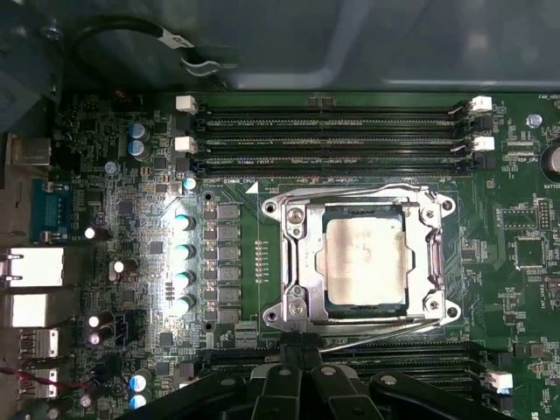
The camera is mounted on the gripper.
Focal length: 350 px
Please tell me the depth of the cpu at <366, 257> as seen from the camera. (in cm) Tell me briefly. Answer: The distance between the lens and the cpu at <366, 257> is 17.6 cm.
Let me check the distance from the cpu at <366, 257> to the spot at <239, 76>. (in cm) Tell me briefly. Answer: The straight-line distance between the cpu at <366, 257> and the spot at <239, 76> is 11.5 cm.
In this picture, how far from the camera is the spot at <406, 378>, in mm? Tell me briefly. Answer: The spot at <406, 378> lies at roughly 109 mm from the camera.
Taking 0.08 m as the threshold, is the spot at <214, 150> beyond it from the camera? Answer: Yes.
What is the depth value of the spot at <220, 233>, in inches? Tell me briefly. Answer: Measured from the camera, the spot at <220, 233> is 6.9 in away.
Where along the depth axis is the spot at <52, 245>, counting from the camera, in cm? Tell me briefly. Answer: The camera is separated from the spot at <52, 245> by 15.5 cm.
